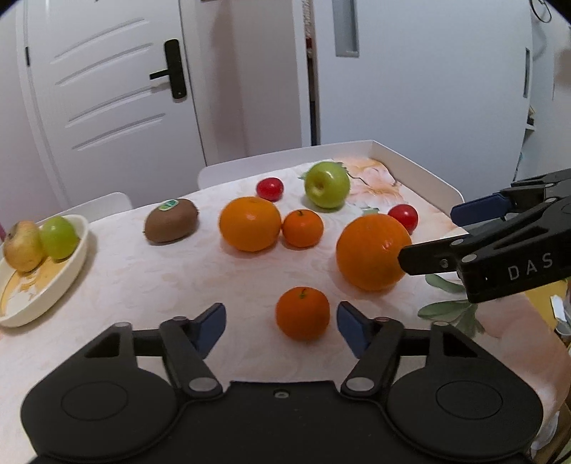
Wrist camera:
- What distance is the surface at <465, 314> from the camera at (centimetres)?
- Approx. 16.1 cm
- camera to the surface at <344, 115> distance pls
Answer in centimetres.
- Approx. 40.0 cm
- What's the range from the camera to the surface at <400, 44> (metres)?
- Approx. 0.334 m
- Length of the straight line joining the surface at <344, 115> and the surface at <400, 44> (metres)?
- Approx. 0.183 m
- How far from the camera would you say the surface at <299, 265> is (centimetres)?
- Approx. 21.9 cm
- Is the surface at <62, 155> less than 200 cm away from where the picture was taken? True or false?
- True
